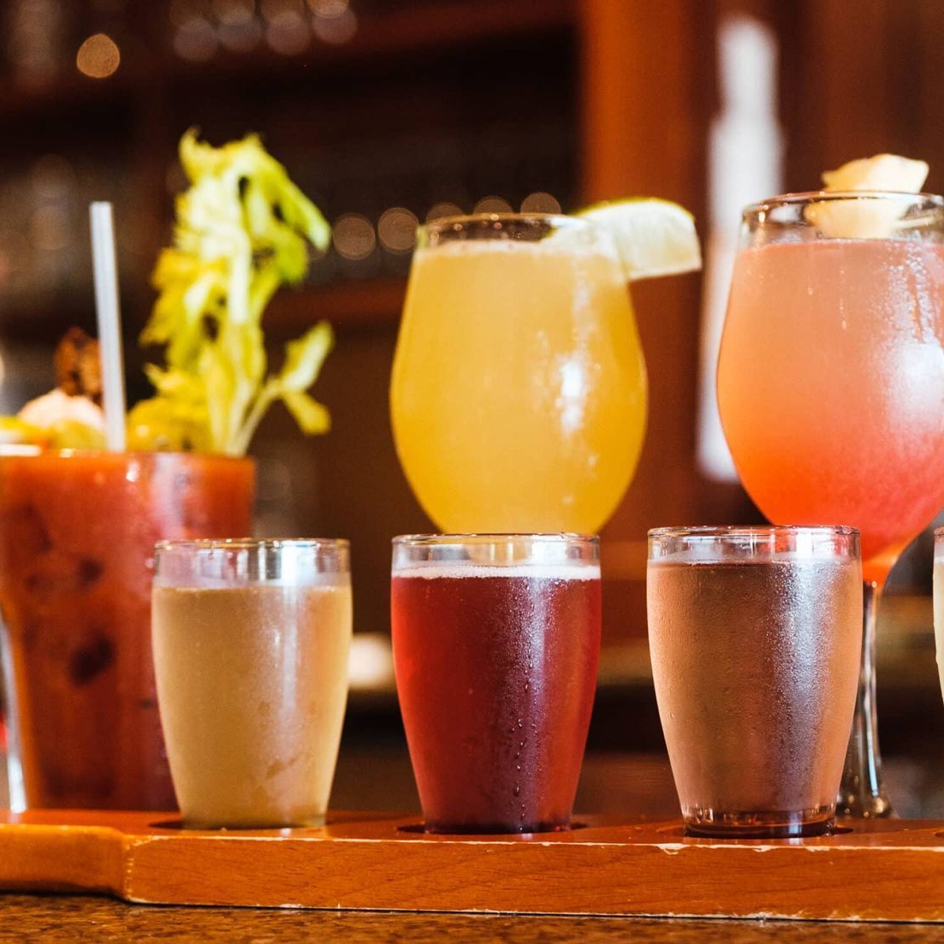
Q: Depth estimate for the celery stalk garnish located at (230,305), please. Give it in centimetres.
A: Around 101.1 cm.
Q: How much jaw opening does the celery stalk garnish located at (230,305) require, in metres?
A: Around 0.063 m.
